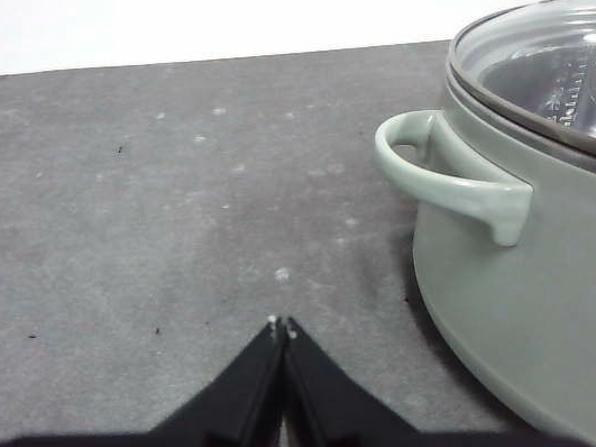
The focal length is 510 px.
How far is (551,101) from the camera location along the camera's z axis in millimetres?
300

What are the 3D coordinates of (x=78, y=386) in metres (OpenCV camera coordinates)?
(-0.117, 0.087, 0.267)

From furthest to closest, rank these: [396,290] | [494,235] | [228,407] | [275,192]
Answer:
[275,192], [396,290], [494,235], [228,407]

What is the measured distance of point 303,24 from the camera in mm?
734

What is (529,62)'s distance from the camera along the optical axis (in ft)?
0.935

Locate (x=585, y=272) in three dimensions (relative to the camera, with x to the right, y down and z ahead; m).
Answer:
(0.093, 0.016, 0.169)

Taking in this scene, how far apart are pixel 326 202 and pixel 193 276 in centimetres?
12.6

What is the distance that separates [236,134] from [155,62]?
286 mm

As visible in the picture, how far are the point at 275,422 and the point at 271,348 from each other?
0.64 inches

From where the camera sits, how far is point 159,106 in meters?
0.603

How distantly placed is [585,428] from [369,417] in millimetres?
149

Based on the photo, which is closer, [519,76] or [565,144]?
[565,144]

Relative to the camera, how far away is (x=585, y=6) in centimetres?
29.1

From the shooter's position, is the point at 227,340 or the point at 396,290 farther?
the point at 396,290

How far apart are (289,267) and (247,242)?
0.144 ft

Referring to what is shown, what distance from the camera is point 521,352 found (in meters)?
0.204

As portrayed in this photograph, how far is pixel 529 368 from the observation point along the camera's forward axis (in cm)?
20.3

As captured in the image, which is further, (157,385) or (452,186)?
(157,385)

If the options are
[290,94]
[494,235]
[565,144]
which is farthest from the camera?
[290,94]

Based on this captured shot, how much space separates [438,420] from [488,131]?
0.137 metres

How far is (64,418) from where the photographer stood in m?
0.251

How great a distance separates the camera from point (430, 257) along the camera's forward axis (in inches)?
10.02

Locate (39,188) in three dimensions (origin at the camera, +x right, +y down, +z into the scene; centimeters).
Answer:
(-22.9, -3.1, 44.9)
